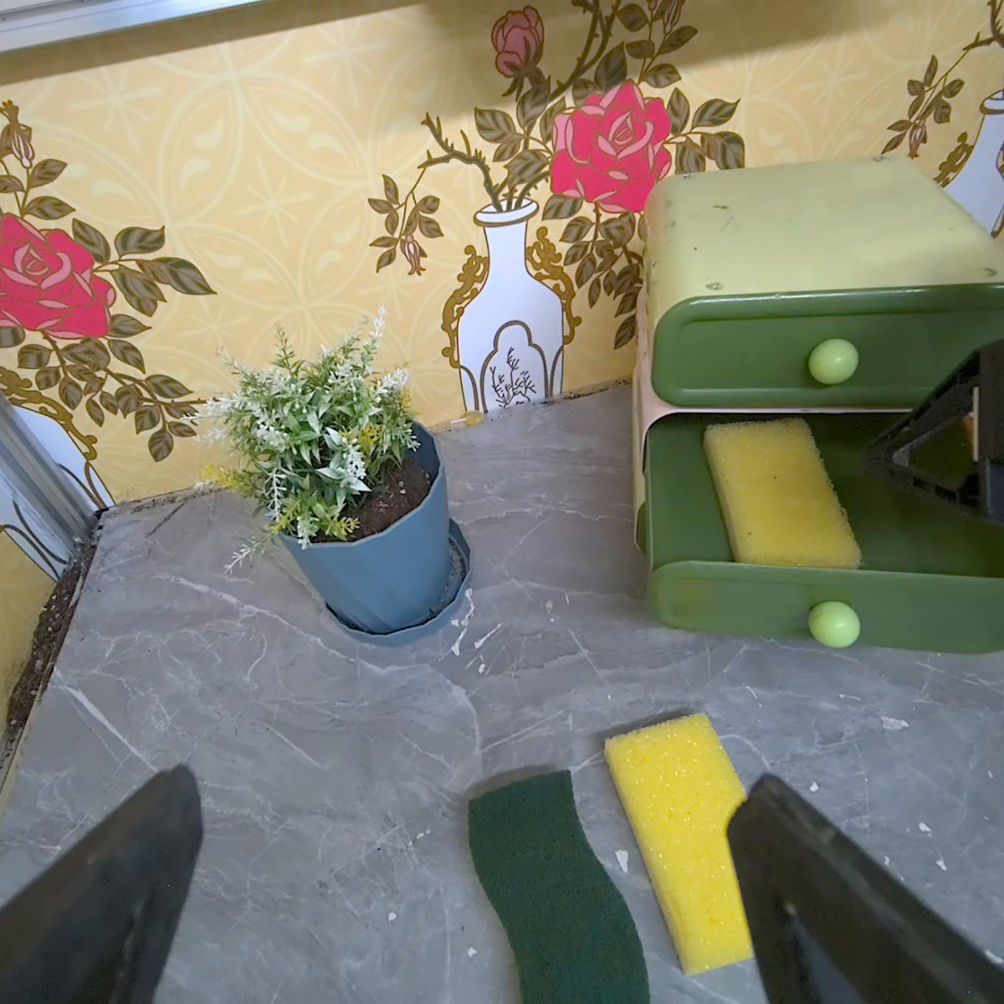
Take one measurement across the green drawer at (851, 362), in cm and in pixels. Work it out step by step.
Physical span ≈ 6.4 cm
Endpoints: (848, 290), (853, 406)
Apparent span = √((853 − 848)² + (406 − 290)²) = 116 px
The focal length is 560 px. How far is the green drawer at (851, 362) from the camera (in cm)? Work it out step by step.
Depth = focal length × physical span ÷ apparent span = 560 × 6.4 ÷ 116 = 30.9 cm
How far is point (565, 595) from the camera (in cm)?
46.9
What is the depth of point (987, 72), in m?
0.573
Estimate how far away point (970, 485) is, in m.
0.220
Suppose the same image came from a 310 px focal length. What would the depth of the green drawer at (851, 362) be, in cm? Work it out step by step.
Depth = focal length × physical span ÷ apparent span = 310 × 6.4 ÷ 116 = 17.1 cm
